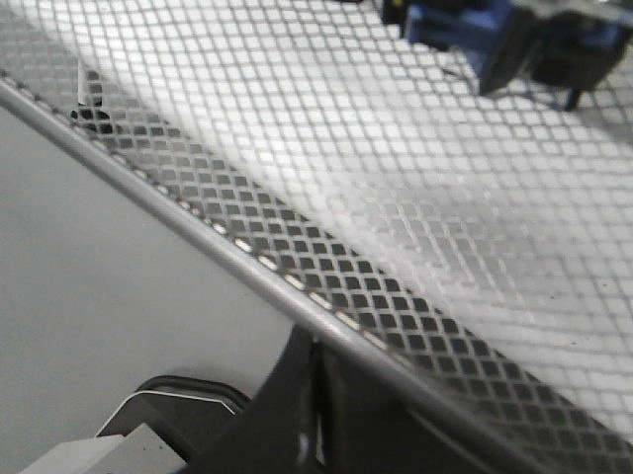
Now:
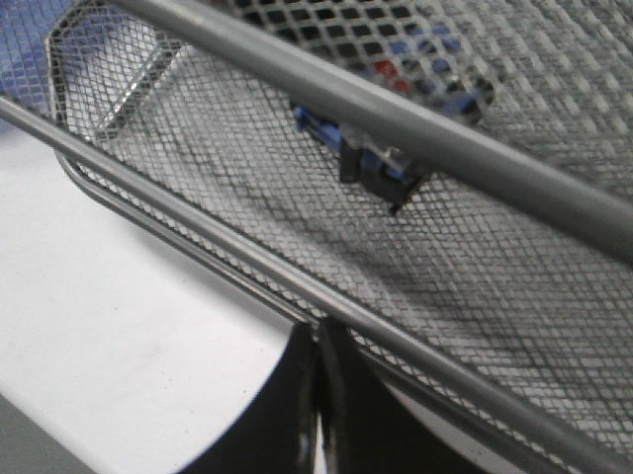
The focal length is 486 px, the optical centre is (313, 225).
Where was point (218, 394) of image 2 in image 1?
[387, 128]
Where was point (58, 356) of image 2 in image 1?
[226, 96]
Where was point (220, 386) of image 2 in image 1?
[389, 121]
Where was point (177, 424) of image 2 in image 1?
[348, 153]
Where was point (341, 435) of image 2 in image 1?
on the gripper
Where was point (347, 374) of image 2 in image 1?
on the gripper
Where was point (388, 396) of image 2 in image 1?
on the gripper
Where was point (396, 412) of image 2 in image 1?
on the gripper
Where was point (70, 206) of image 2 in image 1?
out of view
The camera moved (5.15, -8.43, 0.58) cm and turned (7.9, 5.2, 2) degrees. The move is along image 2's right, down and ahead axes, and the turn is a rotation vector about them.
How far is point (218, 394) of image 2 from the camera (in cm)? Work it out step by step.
In image 1: (387, 128)
Lens distortion: small
Without the rotation = (387, 128) rotated by (-7.9, -5.2, -2) degrees = (339, 195)
Parallax in y = 195 - 394 = -199 px
Pixels from centre = 195 - 225 = -30 px
Depth = (focal length * move down - pixels from centre * move ahead) / parallax = (486 * (-8.43) - (-30) * 0.58) / (-199) = (-4096.98 - (-17.4)) / (-199) = -4079.58 / (-199) = 20.5 cm
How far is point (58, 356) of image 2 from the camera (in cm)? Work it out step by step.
In image 1: (226, 96)
Lens distortion: small
Without the rotation = (226, 96) rotated by (-7.9, -5.2, -2) degrees = (179, 168)
Parallax in y = 168 - 356 = -188 px
Pixels from centre = 168 - 225 = -57 px
Depth = (focal length * move down - pixels from centre * move ahead) / parallax = (486 * (-8.43) - (-57) * 0.58) / (-188) = (-4096.98 - (-33.06)) / (-188) = -4063.92 / (-188) = 21.6 cm
